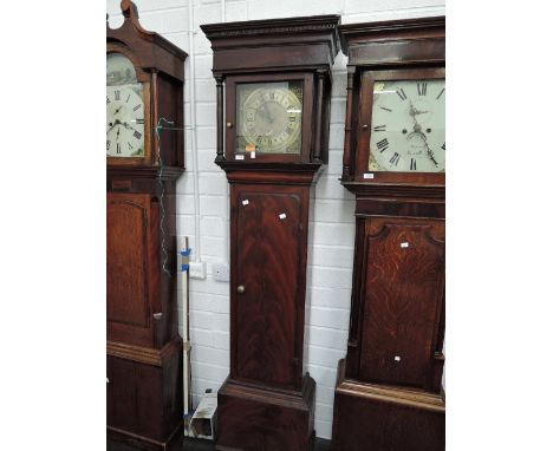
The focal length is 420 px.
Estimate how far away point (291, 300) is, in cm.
184.6
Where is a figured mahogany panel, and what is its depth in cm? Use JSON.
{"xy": [268, 286], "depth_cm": 185.8}
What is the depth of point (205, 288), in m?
2.248
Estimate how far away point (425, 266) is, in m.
1.673
